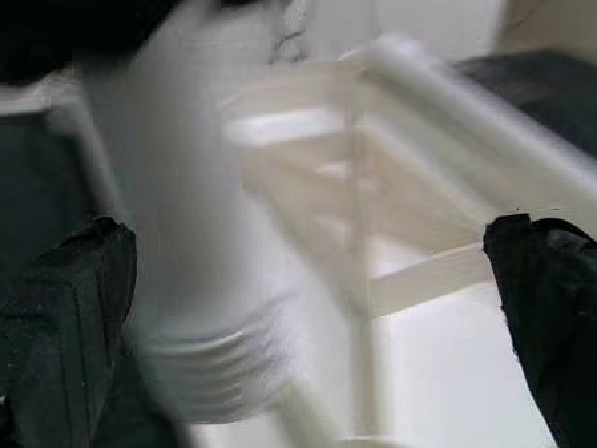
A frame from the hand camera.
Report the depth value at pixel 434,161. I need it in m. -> approximately 0.429 m
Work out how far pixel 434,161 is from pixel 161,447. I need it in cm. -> approximately 29.7 cm
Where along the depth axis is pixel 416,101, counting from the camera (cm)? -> approximately 49.8 cm
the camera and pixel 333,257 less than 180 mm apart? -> no
